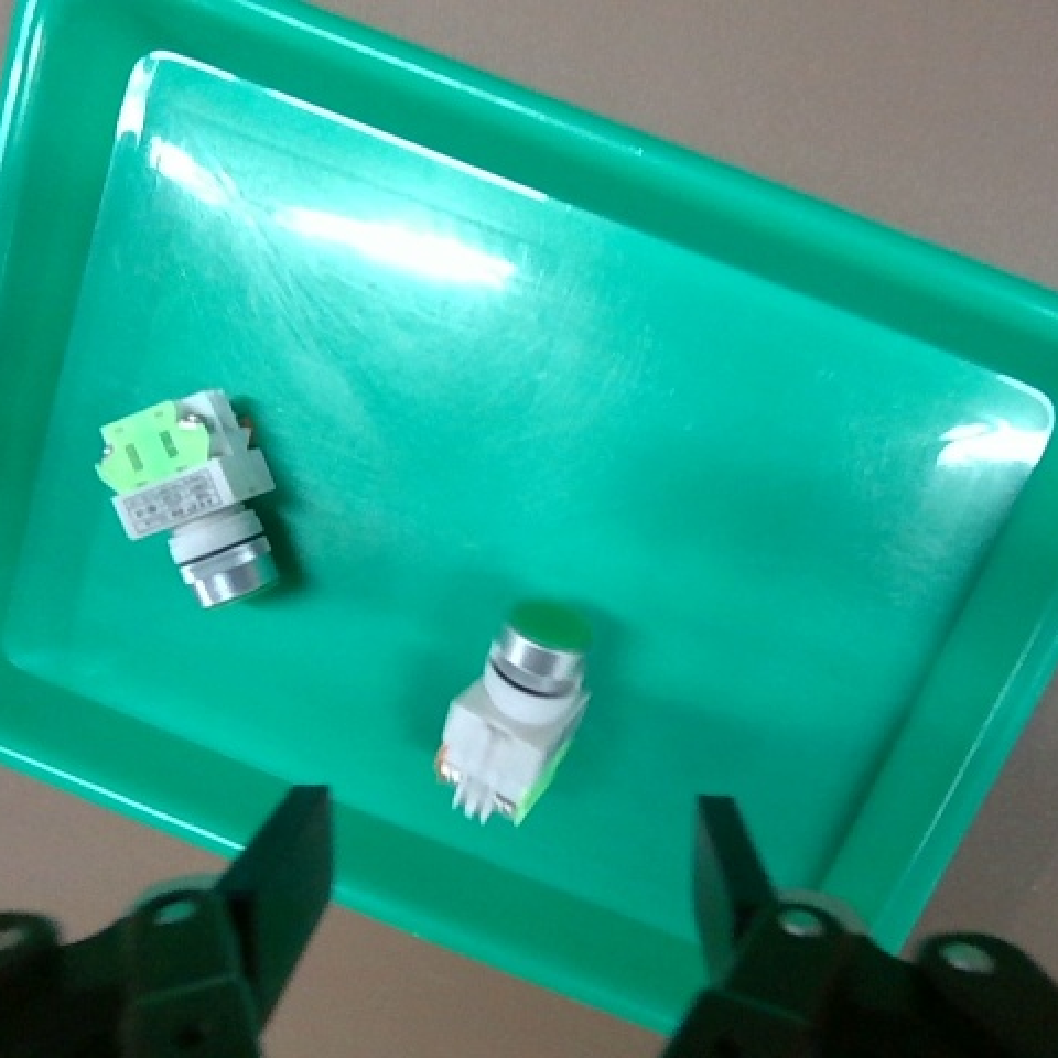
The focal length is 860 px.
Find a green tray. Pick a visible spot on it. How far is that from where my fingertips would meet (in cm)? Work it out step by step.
Where the fingertips would meet: at (511, 861), depth ≈ 16.4 cm
Green tray: at (834, 468), depth ≈ 25.9 cm
Ahead = object depth - fingertip depth = 25.9 - 16.4 = 9.5 cm
Right of the fingertips ≈ 9.2 cm
Down from the fingertips ≈ -8.4 cm
Straight-line distance = sqrt(ahead^2 + right^2 + down^2) = sqrt(9.5^2 + 9.2^2 + (-8.4)^2) = 15.7 cm
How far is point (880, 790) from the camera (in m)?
0.28
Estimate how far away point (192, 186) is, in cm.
25.9
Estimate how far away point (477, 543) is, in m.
0.28
